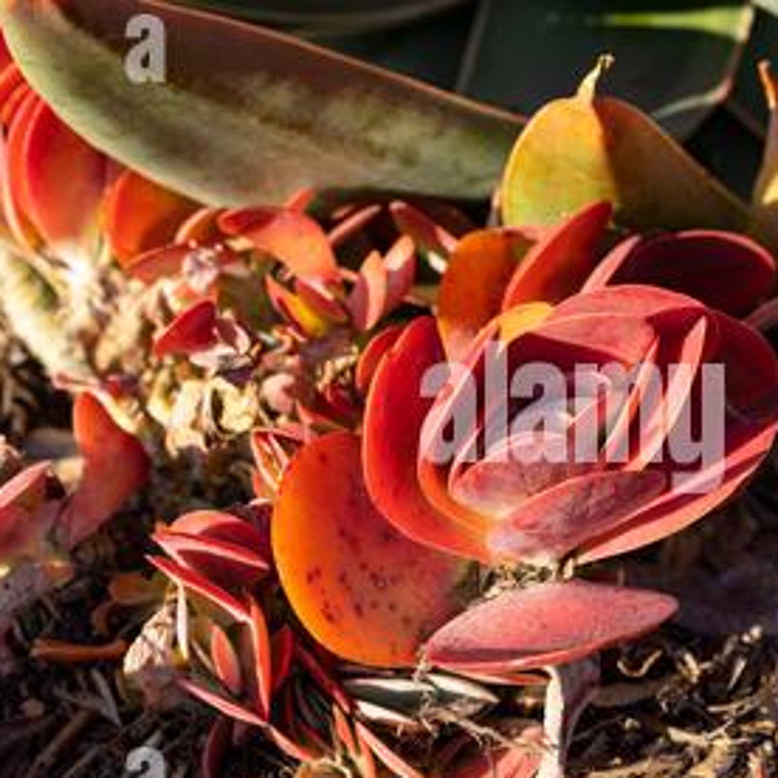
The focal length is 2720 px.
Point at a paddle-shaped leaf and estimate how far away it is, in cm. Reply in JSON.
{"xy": [545, 627], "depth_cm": 85.3}
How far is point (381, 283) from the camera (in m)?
0.920
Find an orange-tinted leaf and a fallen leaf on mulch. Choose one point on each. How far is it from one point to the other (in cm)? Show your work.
Orange-tinted leaf: pixel (404, 443), depth: about 86.5 cm
Fallen leaf on mulch: pixel (751, 601), depth: about 94.3 cm
Difference across the image: about 12.8 cm
Depth difference = 94.3 - 86.5 = 7.8 cm
Total distance = sqrt(difference across the image^2 + depth difference^2) = sqrt(12.8^2 + 7.8^2) = 15.0 cm
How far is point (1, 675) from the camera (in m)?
0.932
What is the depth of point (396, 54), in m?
1.042
